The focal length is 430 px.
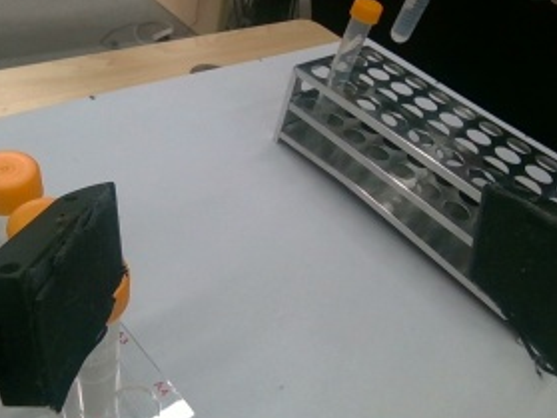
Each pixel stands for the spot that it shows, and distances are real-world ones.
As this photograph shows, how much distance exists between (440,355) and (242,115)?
0.26 m

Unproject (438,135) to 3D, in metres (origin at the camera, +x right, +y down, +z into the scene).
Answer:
(0.112, -0.052, 0.313)

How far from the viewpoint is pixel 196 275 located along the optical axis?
270mm

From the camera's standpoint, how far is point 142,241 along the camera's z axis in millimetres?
277

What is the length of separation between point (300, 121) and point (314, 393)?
22.4cm

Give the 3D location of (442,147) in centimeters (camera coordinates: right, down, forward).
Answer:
(11.2, -4.3, 30.4)

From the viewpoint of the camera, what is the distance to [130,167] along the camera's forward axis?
1.051 feet

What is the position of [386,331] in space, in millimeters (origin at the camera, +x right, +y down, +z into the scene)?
(67, 76, 276)

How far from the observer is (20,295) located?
5.9 centimetres

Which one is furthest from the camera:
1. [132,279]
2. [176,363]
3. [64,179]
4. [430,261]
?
[430,261]

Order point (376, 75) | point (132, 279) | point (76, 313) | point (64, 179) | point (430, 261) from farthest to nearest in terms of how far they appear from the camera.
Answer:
point (376, 75), point (430, 261), point (64, 179), point (132, 279), point (76, 313)

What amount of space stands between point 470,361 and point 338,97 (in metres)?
0.20

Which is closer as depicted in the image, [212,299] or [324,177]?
[212,299]

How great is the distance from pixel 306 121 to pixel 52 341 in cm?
30.6

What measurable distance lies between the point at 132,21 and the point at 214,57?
5.775 ft

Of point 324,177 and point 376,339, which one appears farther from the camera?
point 324,177

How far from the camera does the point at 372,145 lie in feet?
1.11

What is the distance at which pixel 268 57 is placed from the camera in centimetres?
54.4

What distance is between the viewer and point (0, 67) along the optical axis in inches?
59.39

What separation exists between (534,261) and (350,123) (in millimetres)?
279

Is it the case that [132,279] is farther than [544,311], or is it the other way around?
[132,279]

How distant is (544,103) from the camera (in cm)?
98.3

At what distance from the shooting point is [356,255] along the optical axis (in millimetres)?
316
